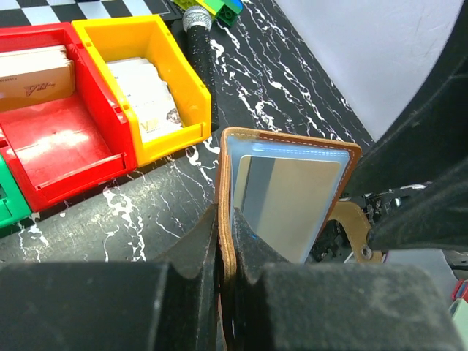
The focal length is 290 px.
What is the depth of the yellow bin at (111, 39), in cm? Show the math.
True span: about 18.5 cm
Edges: (121, 17), (182, 148)
Apparent span = sqrt((182 - 121)^2 + (148 - 17)^2) = 145 px
Distance from the camera = focal length * true span / apparent span = 290 * 18.5 / 145 = 37.0 cm
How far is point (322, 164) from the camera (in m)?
0.15
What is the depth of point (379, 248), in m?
0.14
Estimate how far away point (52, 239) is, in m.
0.32
